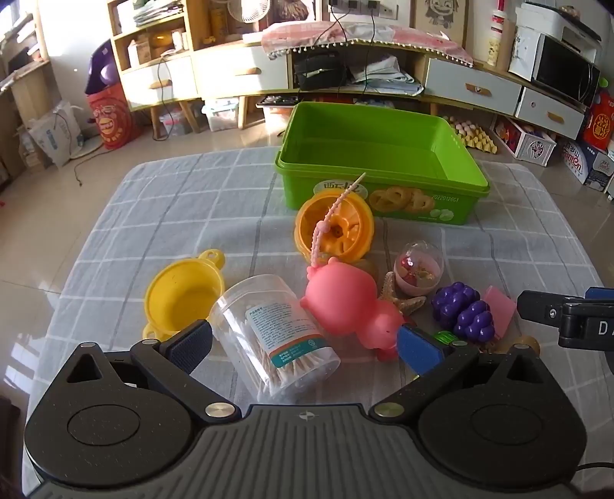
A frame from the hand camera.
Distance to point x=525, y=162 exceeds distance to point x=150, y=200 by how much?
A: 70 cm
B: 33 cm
A
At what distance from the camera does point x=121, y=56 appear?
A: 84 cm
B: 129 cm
A
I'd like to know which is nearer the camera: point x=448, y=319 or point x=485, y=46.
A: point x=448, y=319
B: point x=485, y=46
A
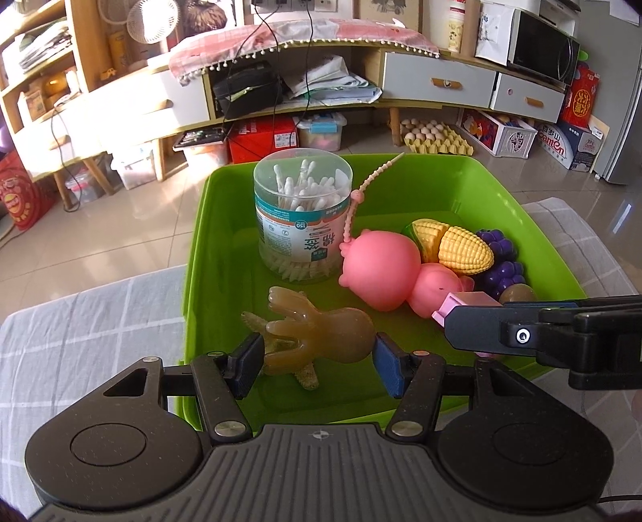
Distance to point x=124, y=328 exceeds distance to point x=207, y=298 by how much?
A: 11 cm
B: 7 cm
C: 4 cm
C
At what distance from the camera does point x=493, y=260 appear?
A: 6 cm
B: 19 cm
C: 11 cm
B
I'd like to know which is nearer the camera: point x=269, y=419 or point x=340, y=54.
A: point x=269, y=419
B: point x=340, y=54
A
